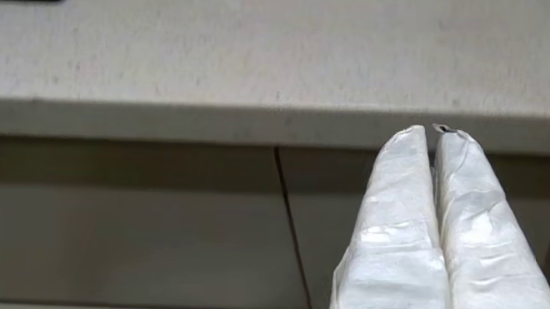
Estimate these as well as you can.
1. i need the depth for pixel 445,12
371 mm
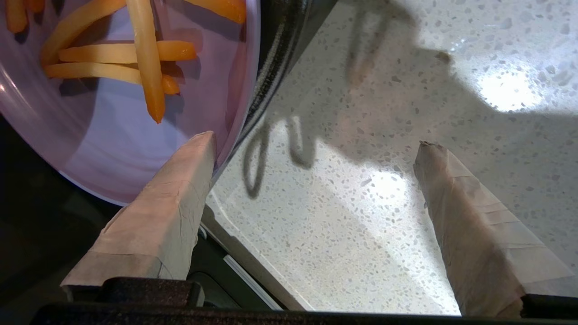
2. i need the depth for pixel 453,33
138 mm
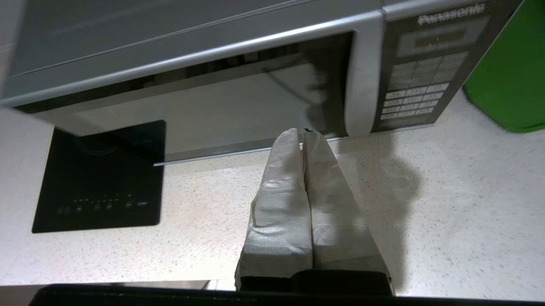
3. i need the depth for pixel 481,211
379 mm
